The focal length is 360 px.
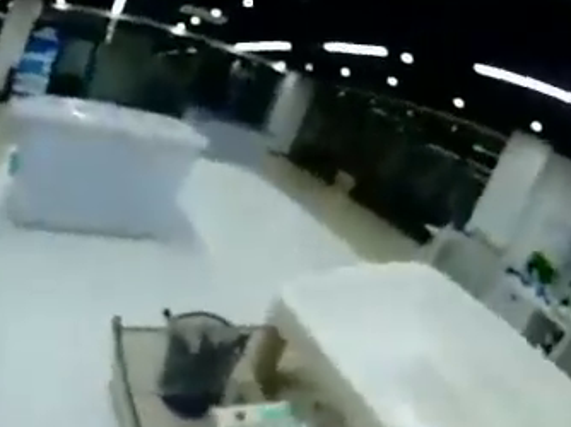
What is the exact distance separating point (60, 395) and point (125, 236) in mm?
453

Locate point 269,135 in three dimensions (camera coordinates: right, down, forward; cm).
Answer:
(-31.3, -150.3, 685.6)

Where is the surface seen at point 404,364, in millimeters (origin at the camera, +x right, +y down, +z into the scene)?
(68, 84, 185)

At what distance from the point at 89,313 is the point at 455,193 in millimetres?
5189

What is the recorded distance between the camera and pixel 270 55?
6.51 m

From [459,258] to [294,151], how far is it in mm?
4916

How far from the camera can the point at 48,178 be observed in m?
0.58

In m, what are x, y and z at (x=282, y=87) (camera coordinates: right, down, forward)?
(-0.062, -2.416, 6.635)

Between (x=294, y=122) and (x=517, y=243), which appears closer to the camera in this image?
(x=517, y=243)

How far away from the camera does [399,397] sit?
0.526 ft

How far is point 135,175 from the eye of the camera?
0.67 m

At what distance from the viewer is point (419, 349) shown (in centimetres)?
19.9

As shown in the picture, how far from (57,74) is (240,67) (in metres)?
3.52

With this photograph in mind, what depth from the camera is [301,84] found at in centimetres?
647.5

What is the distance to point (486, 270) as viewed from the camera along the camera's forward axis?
198.1cm

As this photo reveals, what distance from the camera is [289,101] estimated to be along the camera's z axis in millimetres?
6595

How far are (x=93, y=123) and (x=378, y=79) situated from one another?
5.82m

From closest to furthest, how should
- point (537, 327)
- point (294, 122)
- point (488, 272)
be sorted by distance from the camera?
point (488, 272) → point (537, 327) → point (294, 122)

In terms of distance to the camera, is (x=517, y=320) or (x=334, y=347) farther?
(x=517, y=320)

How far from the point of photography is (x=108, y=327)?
0.45 m

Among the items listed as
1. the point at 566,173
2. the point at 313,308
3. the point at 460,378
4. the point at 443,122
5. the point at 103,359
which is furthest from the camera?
the point at 443,122

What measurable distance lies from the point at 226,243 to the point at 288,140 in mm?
5967
